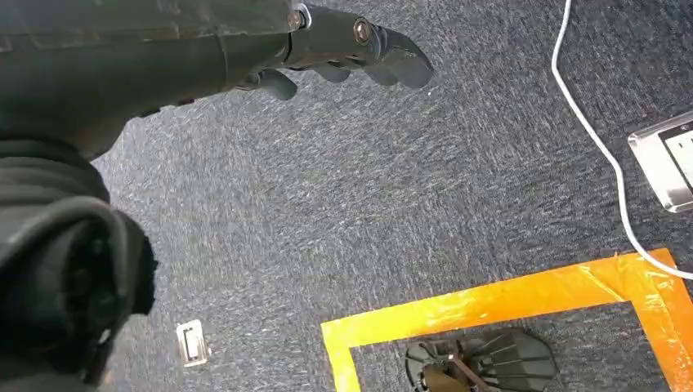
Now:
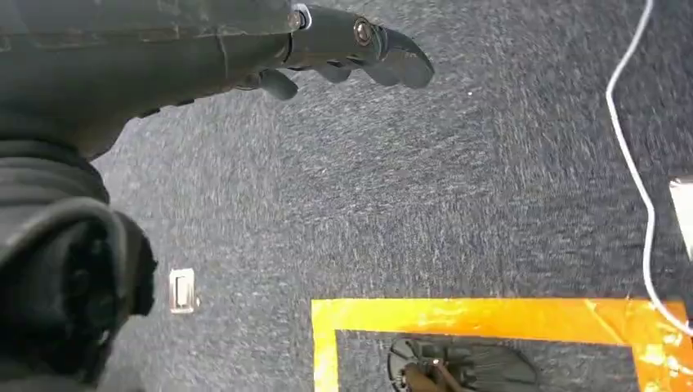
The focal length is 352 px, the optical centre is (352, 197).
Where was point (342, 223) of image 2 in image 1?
[335, 241]
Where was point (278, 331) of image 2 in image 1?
[294, 362]
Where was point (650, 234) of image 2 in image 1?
[621, 190]
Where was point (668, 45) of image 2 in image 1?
[596, 15]
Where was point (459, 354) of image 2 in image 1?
[473, 344]
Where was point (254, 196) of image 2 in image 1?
[246, 233]
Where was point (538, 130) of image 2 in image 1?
[499, 114]
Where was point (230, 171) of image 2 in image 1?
[218, 214]
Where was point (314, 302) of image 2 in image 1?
[323, 325]
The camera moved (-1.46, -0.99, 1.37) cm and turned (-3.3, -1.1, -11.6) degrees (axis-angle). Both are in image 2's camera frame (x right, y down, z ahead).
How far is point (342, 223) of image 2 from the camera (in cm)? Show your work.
Same point in image 1: (335, 241)
Lens distortion: small
Corrected for the turn = (335, 241) rotated by (3.3, 1.1, 11.6) degrees = (335, 217)
Shift in x = 335 - 342 = -7 px, too small to triangulate
Depth by eye ≈ 71.1 cm
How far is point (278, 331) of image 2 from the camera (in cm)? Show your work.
Same point in image 1: (294, 362)
Lens distortion: small
Corrected for the turn = (294, 362) rotated by (3.3, 1.1, 11.6) degrees = (273, 324)
Shift in y = 324 - 331 = -7 px, too small to triangulate
Depth by eye ≈ 78.7 cm
